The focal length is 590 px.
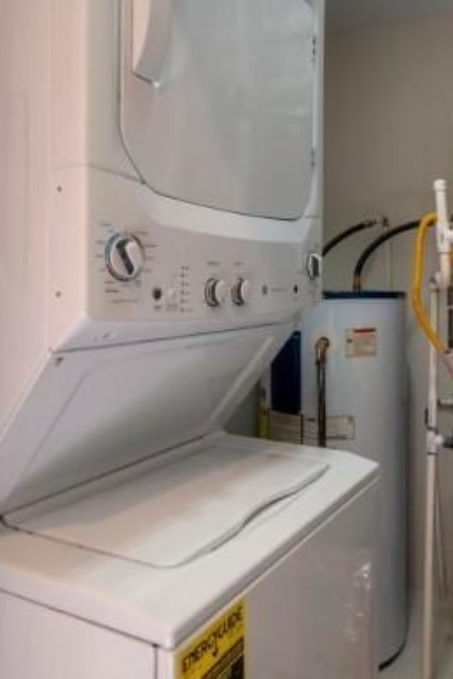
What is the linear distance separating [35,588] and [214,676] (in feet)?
0.99

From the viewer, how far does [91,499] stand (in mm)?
1269

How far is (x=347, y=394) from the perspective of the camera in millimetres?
2249

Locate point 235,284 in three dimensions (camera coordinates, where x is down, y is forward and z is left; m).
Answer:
(-0.11, 1.20, -0.02)

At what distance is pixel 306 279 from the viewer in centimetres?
154

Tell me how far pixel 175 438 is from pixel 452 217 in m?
1.57

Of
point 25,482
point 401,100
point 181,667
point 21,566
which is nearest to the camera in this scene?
point 181,667

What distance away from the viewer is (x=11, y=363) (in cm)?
98

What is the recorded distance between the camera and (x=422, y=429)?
262 cm

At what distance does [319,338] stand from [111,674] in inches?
62.9

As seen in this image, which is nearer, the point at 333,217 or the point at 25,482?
the point at 25,482

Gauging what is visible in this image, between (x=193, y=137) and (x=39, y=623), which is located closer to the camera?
(x=39, y=623)

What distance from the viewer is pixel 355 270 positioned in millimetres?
2676

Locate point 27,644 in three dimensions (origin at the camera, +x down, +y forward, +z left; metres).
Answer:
(0.47, 0.94, 0.30)

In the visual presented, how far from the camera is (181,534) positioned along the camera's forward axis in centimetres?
106

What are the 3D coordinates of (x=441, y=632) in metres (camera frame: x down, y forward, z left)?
(1.29, 2.44, -0.95)

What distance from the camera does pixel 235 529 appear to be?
1.08 metres

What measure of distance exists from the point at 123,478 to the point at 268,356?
1.72 feet

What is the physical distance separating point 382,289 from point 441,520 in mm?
1110

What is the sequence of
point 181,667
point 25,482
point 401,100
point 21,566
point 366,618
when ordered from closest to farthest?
point 181,667, point 21,566, point 25,482, point 366,618, point 401,100

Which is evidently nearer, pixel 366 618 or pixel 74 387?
pixel 74 387

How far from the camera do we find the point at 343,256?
2.85 meters

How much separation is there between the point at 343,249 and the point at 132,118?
2030 millimetres
